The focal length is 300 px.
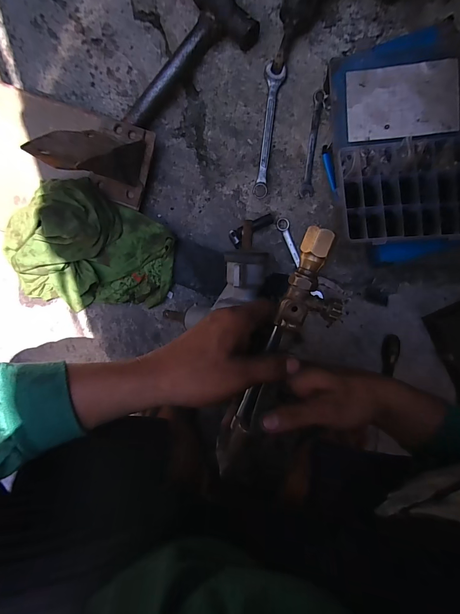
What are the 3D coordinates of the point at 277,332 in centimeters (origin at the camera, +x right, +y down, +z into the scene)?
(4.3, 2.4, 27.7)

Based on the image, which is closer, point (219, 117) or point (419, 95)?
point (419, 95)

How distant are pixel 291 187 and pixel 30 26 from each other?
61.8 cm

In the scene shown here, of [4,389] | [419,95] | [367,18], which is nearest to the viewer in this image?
[4,389]

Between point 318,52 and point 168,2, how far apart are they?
0.887ft

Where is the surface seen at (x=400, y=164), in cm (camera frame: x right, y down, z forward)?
(23.3, -19.5, 41.1)

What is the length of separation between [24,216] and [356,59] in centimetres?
58.6

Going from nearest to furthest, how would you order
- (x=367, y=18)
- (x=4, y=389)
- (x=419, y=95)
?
(x=4, y=389) → (x=419, y=95) → (x=367, y=18)

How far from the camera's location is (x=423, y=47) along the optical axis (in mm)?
425

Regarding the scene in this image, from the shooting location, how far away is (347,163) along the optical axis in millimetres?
423

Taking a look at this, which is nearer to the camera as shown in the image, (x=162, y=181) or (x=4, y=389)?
(x=4, y=389)

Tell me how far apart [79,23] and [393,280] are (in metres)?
0.766

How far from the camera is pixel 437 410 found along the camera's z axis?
265 millimetres

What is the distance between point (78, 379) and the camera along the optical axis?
0.212 m

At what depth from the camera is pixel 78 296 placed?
599 mm

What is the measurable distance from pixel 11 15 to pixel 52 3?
98 millimetres

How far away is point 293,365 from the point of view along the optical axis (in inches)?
10.11

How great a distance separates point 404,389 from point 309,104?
0.467 meters

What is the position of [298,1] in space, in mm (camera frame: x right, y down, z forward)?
(99, -446, 439)

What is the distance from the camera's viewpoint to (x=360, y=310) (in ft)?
1.750

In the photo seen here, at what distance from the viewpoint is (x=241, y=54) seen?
19.76 inches

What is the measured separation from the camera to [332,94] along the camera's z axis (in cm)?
44.2

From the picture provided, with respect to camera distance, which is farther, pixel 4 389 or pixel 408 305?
pixel 408 305
